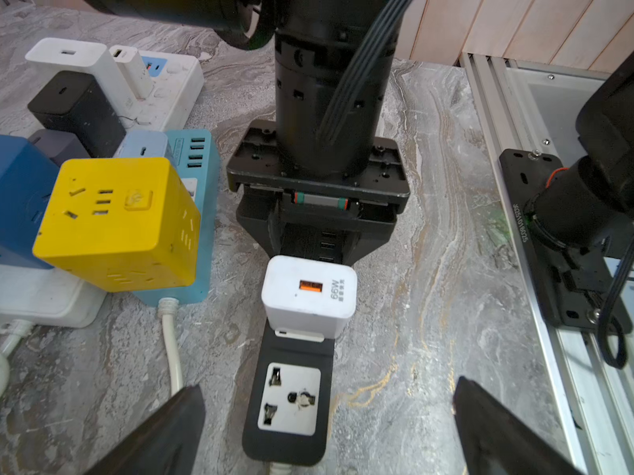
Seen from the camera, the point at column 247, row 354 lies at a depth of 201 mm.
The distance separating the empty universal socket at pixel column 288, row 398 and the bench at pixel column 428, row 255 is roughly 168 mm.
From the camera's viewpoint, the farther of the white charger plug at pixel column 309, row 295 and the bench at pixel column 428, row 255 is the bench.
